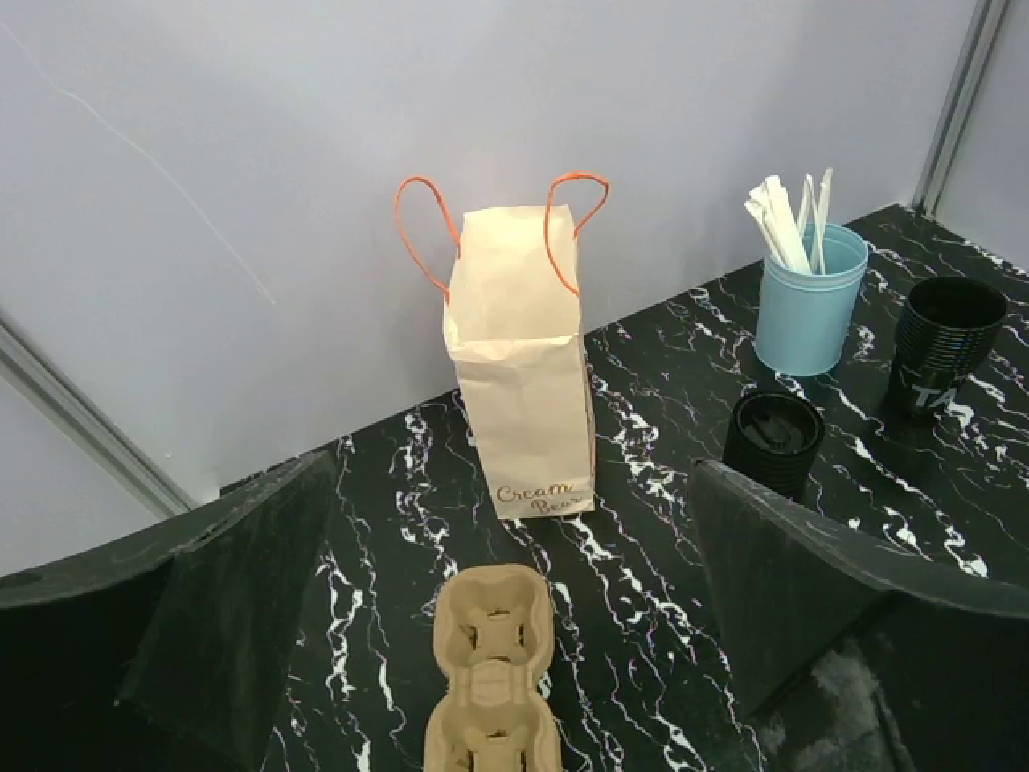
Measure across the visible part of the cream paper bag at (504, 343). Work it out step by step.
Physical size ~ 34.1 cm
Edges: (501, 208), (508, 519)
Size in pixels = sqrt((508 - 501)**2 + (519 - 208)**2) = 311 px
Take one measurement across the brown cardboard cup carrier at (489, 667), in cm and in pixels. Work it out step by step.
Physical size ~ 9.4 cm
Edges: (439, 667), (549, 667)
Size in pixels = 549 - 439 = 110 px
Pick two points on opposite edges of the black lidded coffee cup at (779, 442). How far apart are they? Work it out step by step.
Physical size ~ 8.8 cm
Edges: (729, 423), (816, 456)
Size in pixels = sqrt((816 - 729)**2 + (456 - 423)**2) = 93 px
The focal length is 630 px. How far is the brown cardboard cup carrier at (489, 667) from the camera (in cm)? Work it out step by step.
Depth = focal length * physical size / size in pixels = 630 * 9.4 / 110 = 53.8 cm
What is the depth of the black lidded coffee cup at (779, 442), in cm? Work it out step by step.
Depth = focal length * physical size / size in pixels = 630 * 8.8 / 93 = 59.6 cm
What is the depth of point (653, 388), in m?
0.813
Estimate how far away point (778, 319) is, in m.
0.744
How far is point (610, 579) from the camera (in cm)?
64.8
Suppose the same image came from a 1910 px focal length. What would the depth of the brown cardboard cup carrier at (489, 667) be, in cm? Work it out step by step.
Depth = focal length * physical size / size in pixels = 1910 * 9.4 / 110 = 163.2 cm
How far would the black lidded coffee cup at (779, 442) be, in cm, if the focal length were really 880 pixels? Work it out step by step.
Depth = focal length * physical size / size in pixels = 880 * 8.8 / 93 = 83.3 cm
